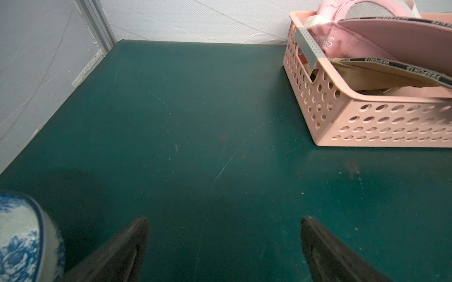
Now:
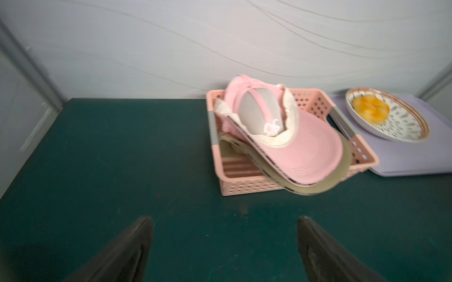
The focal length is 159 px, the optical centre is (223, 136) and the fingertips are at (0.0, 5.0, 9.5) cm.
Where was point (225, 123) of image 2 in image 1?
[332, 35]
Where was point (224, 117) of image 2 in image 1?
[330, 26]
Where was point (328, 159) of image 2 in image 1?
out of view
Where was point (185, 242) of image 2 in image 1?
[271, 197]
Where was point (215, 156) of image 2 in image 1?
[328, 72]
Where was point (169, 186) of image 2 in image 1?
[238, 128]
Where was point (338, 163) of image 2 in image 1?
out of view
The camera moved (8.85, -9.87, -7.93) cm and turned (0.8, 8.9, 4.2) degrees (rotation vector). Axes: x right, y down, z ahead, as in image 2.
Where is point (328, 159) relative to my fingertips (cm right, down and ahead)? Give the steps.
Same point in image 1: out of view, so can't triangulate
Depth by eye: about 24.5 cm
Right of the camera: about 16.3 cm
Down from the camera: about 3.4 cm
From the fingertips = (right, down, depth) - fingertips = (16.3, 3.4, 24.5) - (0.0, 5.0, 9.5) = (16.3, -1.6, 15.0) cm
Between the fingers? no
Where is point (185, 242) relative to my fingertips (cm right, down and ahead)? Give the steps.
Same point in image 1: (271, 197)
Lens distortion: small
Without the rotation = (271, 197) rotated by (-0.8, -8.9, -4.2) degrees = (249, 195)
Parallax in x = 249 - 185 = 64 px
Pixels from centre = 249 - 223 = 26 px
Depth = (focal length * move right - pixels from centre * move ahead) / parallax = (159 * 8.85 - 26 * (-7.93)) / 64 = (1407.15 - (-206.18)) / 64 = 1613.33 / 64 = 25.2 cm
Right of the camera: about -6.0 cm
Down from the camera: about 15.9 cm
From the fingertips = (right, down, depth) - fingertips = (-6.0, 15.9, 25.2) - (0.0, 5.0, 9.5) = (-6.0, 10.9, 15.7) cm
Between the fingers? no
